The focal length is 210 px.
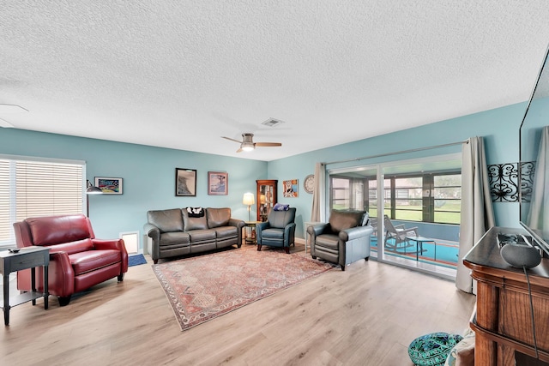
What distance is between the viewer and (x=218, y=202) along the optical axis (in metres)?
5.86

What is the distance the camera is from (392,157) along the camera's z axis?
150 inches

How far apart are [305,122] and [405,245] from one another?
3.27 m

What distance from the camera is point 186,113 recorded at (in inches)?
115

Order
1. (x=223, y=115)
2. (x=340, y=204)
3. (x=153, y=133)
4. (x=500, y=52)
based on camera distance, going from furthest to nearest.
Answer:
(x=340, y=204)
(x=153, y=133)
(x=223, y=115)
(x=500, y=52)

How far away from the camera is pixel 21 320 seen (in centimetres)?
216

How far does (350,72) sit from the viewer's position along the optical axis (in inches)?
76.9

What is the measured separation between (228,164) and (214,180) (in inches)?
25.2

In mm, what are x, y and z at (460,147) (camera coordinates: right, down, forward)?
(2772, -525, 3082)

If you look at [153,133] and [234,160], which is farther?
[234,160]

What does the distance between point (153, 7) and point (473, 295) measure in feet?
14.6

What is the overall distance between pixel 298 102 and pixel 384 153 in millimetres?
2273

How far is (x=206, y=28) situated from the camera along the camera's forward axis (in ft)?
4.70

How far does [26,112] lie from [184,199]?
3063mm

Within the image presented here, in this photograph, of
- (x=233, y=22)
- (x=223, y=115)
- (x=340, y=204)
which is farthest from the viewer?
(x=340, y=204)

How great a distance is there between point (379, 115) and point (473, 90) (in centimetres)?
99

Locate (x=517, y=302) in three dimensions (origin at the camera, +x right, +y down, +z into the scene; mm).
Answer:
(871, 427, 739)

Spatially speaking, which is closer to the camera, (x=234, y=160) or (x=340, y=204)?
(x=340, y=204)

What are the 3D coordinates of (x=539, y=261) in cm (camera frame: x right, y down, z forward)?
(94, 28, 73)

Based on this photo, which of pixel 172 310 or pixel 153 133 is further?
pixel 153 133

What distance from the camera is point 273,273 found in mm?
3367

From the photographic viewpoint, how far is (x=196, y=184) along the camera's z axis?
5.48 metres

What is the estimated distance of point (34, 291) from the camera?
8.09ft
